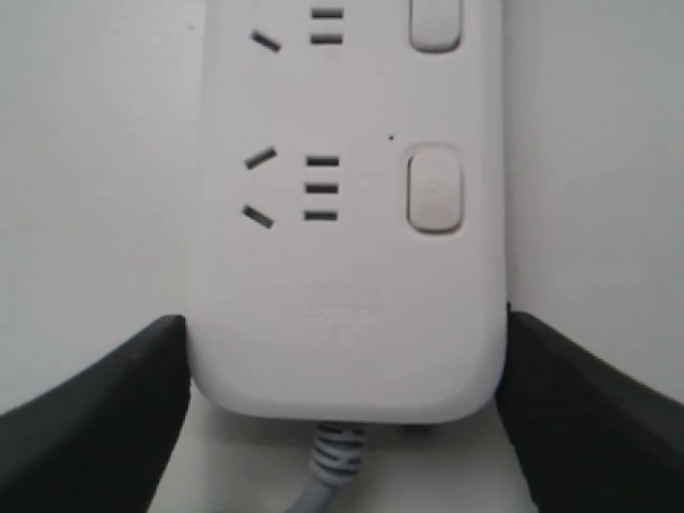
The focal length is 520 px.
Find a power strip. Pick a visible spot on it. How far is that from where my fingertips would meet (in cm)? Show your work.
Where the fingertips would meet: at (347, 373), depth ~ 12.0 cm
Power strip: at (343, 245), depth ~ 11.2 cm
Ahead = object depth - fingertip depth = 11.2 - 12.0 = -0.8 cm
Right of the fingertips ~ -0.1 cm
Down from the fingertips ~ -2.9 cm
Total distance = sqrt(ahead**2 + right**2 + down**2) = sqrt((-0.8)**2 + (-0.1)**2 + (-2.9)**2) = 3.0 cm
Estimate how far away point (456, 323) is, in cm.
10.9
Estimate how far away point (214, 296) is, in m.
0.11
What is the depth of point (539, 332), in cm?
10.7
